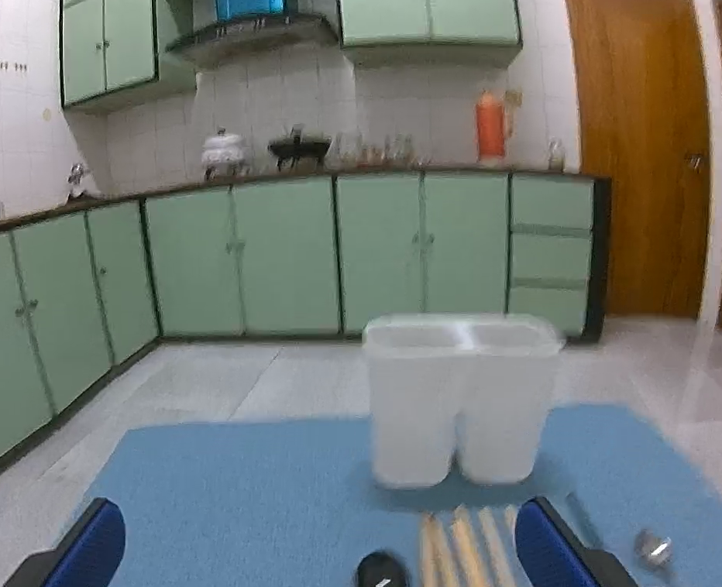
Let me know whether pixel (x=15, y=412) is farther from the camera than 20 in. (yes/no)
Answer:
yes
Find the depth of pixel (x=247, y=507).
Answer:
Approximately 0.347 m.
